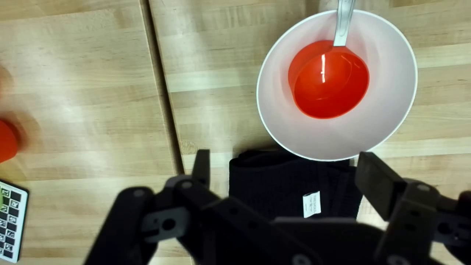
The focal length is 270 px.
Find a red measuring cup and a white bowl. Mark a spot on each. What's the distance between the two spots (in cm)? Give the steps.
Red measuring cup: pixel (342, 88), depth ≈ 36.7 cm
White bowl: pixel (330, 139), depth ≈ 36.6 cm
Difference in the image plane ≈ 7.1 cm
Depth difference = 36.7 - 36.6 = 0.1 cm
Straight-line distance = sqrt(difference in the image plane^2 + depth difference^2) = sqrt(7.1^2 + 0.1^2) = 7.1 cm
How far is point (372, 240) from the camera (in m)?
0.088
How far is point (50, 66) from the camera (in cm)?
40.1
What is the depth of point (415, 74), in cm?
29.3
